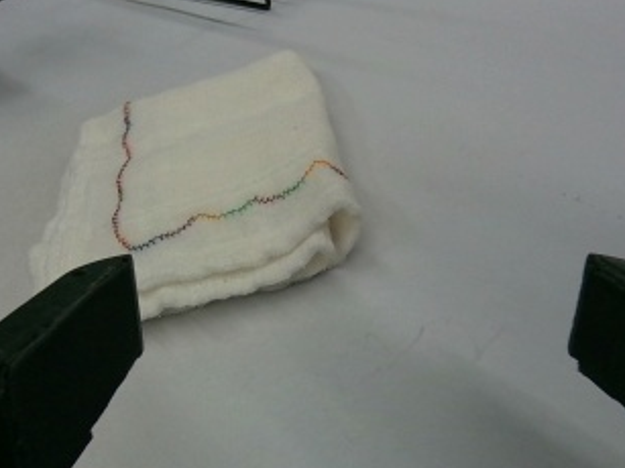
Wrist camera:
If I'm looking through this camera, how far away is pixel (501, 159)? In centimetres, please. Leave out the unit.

18.8

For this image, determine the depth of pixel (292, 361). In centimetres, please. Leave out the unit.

14.9

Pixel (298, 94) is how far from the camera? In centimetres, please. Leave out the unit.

21.8

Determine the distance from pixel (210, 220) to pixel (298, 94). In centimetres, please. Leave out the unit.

8.1

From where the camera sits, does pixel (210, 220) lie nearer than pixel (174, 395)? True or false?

False.

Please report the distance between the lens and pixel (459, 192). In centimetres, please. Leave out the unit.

18.1

